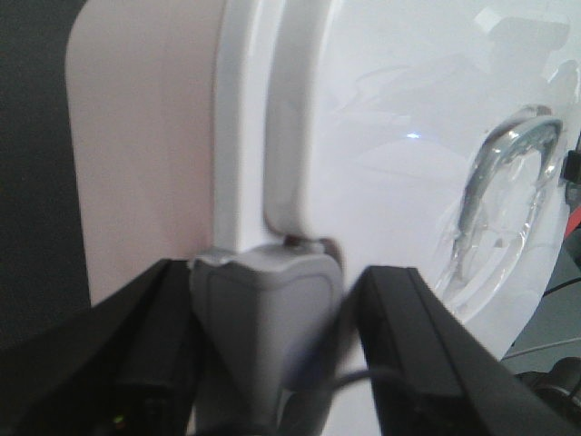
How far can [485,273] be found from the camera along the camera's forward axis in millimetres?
220

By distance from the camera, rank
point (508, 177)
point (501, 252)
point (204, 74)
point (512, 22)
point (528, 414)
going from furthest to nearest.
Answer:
point (501, 252) → point (508, 177) → point (512, 22) → point (204, 74) → point (528, 414)

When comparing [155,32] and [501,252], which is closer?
[155,32]

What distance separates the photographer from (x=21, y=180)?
0.260 metres

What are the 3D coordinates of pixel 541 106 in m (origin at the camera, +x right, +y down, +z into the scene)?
(0.105, -0.037, 0.179)

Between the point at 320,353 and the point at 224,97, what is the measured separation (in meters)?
0.061

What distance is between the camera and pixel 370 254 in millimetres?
117

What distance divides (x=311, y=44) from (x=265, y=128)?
0.058 feet

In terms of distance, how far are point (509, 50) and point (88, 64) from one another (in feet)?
0.404

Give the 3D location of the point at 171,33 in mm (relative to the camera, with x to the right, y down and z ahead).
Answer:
(-21, -32, 88)

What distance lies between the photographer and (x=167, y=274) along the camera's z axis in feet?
0.326

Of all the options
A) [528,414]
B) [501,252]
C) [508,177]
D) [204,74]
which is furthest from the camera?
[501,252]

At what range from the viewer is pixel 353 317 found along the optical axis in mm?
113

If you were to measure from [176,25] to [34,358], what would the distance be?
0.207 feet

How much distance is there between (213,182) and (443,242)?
0.342 ft

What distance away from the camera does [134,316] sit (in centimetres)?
8.4

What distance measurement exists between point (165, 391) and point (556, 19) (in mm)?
180

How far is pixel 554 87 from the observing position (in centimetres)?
18.3

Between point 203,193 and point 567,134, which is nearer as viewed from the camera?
point 203,193

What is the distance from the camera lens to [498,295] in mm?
258

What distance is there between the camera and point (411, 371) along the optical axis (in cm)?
7.3

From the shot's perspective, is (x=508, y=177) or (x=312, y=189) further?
(x=508, y=177)

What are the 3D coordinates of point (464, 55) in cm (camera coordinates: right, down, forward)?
(5.0, -3.9, 12.2)
